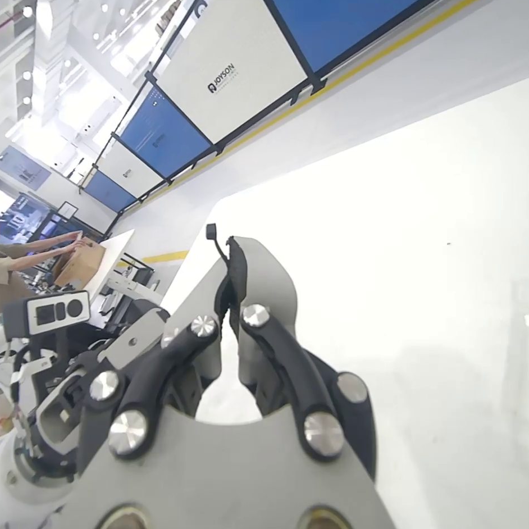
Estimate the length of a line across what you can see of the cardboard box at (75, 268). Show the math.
Physical size: about 33.3 cm
Endpoints: (63, 285), (94, 242)
Size in pixels = sqrt((94 - 63)^2 + (285 - 242)^2) = 53 px
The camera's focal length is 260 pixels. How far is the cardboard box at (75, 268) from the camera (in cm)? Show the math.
Distance = focal length * physical size / size in pixels = 260 * 33.3 / 53 = 163.4 cm
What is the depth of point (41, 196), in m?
4.47
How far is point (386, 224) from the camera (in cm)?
32.0
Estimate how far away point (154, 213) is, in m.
3.58
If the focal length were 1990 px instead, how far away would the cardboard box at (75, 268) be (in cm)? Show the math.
Distance = focal length * physical size / size in pixels = 1990 * 33.3 / 53 = 1250.3 cm
